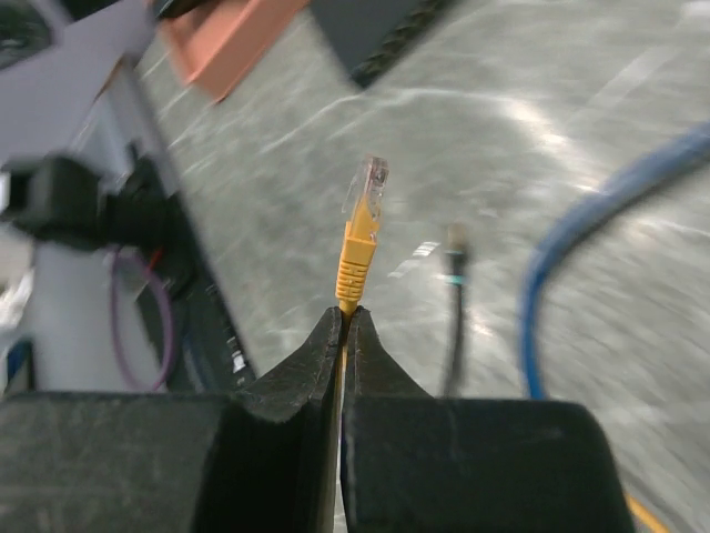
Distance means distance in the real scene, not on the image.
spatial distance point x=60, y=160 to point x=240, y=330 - 0.234 meters
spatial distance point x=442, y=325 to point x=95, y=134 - 0.628 meters
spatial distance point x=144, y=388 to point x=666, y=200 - 0.528 meters
